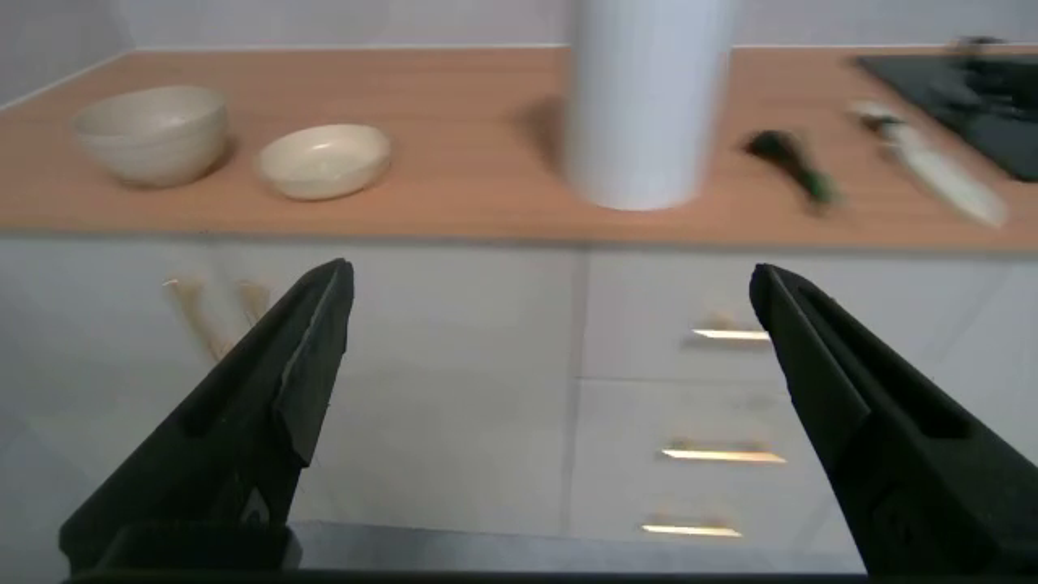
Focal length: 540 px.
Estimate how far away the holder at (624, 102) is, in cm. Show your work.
Physical size ~ 13.1 cm
Edge pixels: (567, 99), (717, 107)
Size in pixels = sqrt((717 - 567)**2 + (107 - 99)**2) = 150 px
Depth = focal length * physical size / size in pixels = 540 * 13.1 / 150 = 47.2 cm
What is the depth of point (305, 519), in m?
1.068
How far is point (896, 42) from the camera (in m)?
0.899
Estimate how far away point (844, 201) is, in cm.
51.9
